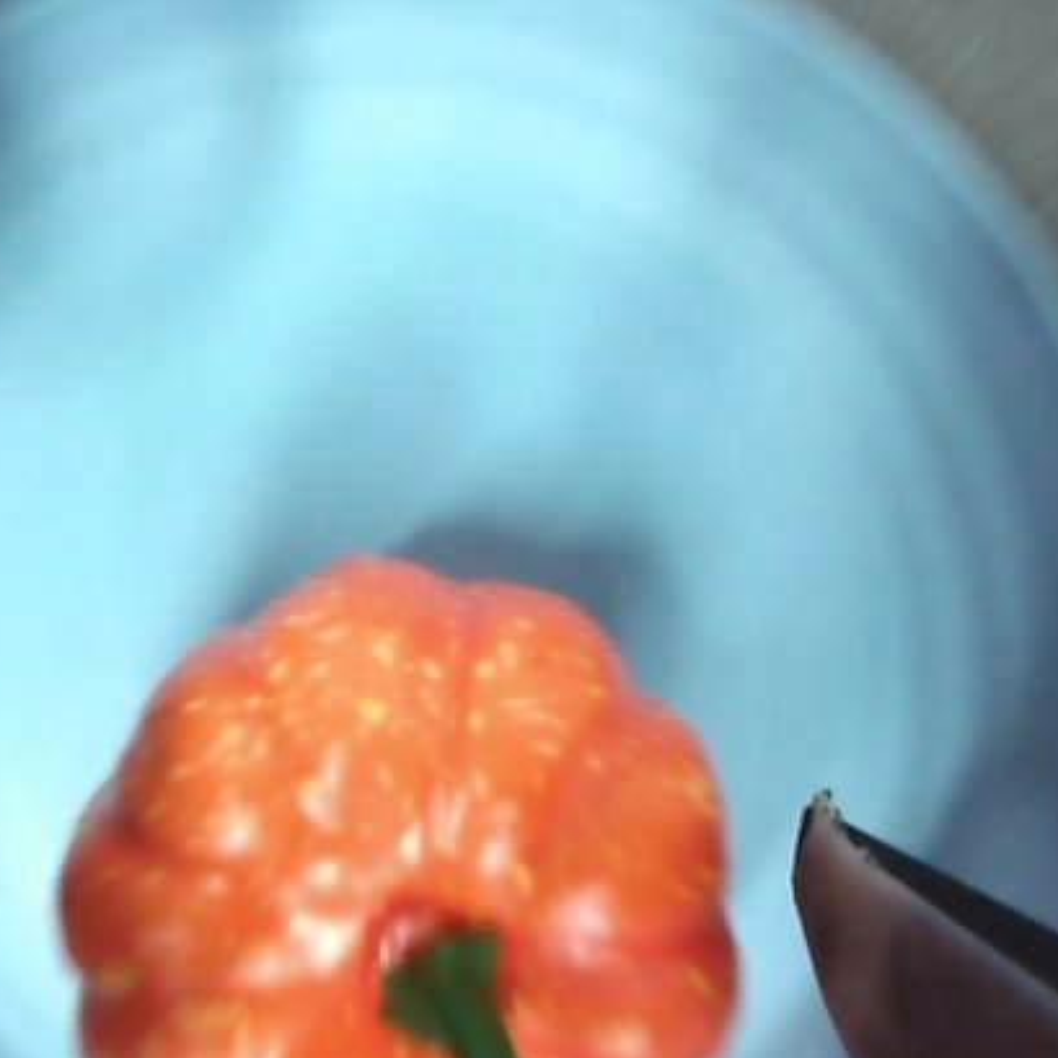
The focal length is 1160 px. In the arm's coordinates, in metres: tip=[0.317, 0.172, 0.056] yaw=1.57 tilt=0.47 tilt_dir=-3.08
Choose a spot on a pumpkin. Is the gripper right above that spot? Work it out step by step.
Pumpkin: pixel (397, 875)
Going straight down, the gripper lands at: (392, 837)
Offset right in the picture ≈ 0.001 m
Offset up in the picture ≈ -0.003 m
Picture right, in the arm's axes = (cos(yaw), sin(yaw)) = (cos(1.57), sin(1.57)) = (0.001, 1.000)
Picture up, in the arm's axes = (-sin(yaw), cos(yaw)) = (-1.000, 0.001)
Move = offset right × picture right + offset up × picture up = 0.001 × (0.001, 1.000) + (-0.003) × (-1.000, 0.001) = (0.003, 0.001) m
Goal = tip + move = (0.317, 0.172) + (0.003, 0.001) = (0.320, 0.173) m
Distance to move = √(0.003² + 0.001²) = 0.003 m
Lined up (within 0.02 m)? 0.003 < 0.02, so yes
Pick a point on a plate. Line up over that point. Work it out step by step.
Plate: pixel (324, 329)
Going straight down, the gripper lands at: (392, 837)
Offset right in the picture ≈ -0.012 m
Offset up in the picture ≈ 0.072 m
Picture right, in the arm's axes = (cos(yaw), sin(yaw)) = (cos(1.57), sin(1.57)) = (0.001, 1.000)
Picture up, in the arm's axes = (-sin(yaw), cos(yaw)) = (-1.000, 0.001)
Move = offset right × picture right + offset up × picture up = -0.012 × (0.001, 1.000) + 0.072 × (-1.000, 0.001) = (-0.072, -0.012) m
Goal = tip + move = (0.317, 0.172) + (-0.072, -0.012) = (0.245, 0.160) m
Distance to move = √((-0.072)² + (-0.012)²) = 0.073 m
Already lined up (within 0.02 m)? 0.073 ≥ 0.02, so no
